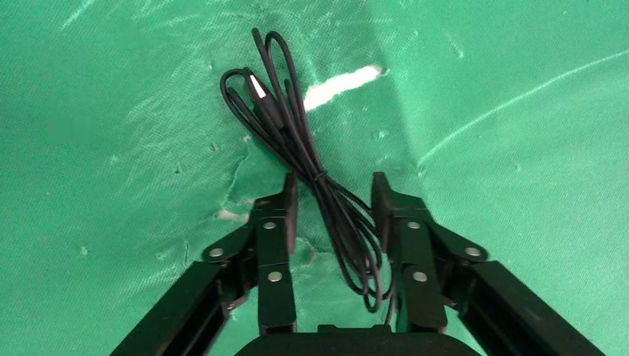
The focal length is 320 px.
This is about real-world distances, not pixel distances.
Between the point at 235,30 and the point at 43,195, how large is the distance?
119 mm

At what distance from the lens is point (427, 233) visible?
0.119 metres

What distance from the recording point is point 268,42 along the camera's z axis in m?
0.159

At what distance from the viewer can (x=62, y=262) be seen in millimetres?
153

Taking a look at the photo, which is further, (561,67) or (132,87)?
(561,67)

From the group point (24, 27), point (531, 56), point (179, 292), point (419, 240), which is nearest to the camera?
point (179, 292)

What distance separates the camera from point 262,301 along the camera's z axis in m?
0.092

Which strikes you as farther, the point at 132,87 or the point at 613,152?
the point at 613,152

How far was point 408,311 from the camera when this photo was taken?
8.8 cm

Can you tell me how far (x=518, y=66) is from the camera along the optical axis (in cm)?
18.5

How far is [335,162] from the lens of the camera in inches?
6.74

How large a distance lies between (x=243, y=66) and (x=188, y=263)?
0.102 meters

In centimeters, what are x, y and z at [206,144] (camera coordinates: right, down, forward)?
(-5.4, -1.8, 16.0)

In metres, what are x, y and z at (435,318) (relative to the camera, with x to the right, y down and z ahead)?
(0.032, 0.037, 0.086)

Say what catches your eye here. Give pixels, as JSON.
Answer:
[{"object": "thin black looped mouse wire", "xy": [296, 149]}]

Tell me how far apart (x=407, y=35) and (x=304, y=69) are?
6.0 centimetres

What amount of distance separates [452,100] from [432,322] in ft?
0.438

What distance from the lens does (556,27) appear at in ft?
0.615
